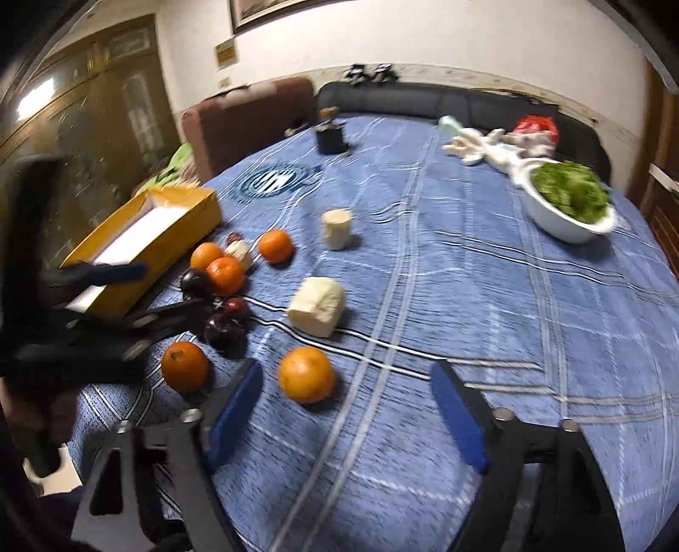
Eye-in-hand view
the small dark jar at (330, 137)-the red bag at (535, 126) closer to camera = the small dark jar
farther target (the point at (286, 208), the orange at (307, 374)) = the point at (286, 208)
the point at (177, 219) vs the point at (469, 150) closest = the point at (177, 219)
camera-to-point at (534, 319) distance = 16.8 centimeters
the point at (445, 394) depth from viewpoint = 9.2 centimeters
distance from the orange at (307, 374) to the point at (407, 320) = 8.3 centimeters
